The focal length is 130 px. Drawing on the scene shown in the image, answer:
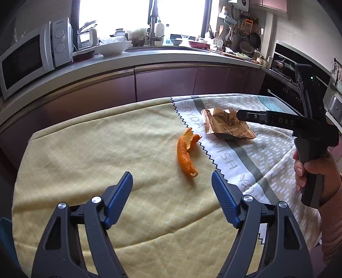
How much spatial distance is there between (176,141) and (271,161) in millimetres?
191

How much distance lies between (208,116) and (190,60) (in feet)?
1.493

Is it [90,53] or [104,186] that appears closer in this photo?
[104,186]

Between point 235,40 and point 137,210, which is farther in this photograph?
point 235,40

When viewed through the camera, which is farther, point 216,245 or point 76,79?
point 76,79

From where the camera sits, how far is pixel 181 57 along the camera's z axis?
51.8 cm

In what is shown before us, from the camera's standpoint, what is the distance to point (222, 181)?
97mm

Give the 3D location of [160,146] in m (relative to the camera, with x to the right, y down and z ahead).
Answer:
(-0.019, 0.013, 0.206)

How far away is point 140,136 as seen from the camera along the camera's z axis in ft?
0.712

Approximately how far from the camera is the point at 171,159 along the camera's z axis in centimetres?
19.0

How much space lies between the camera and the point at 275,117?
121mm

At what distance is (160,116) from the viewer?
10.31 inches

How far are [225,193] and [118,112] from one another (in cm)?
24.7

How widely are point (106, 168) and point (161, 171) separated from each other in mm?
79

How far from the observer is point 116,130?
0.728ft

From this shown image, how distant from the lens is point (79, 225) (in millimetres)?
101

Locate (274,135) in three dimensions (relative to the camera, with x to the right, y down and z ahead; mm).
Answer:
(257, -8, 258)
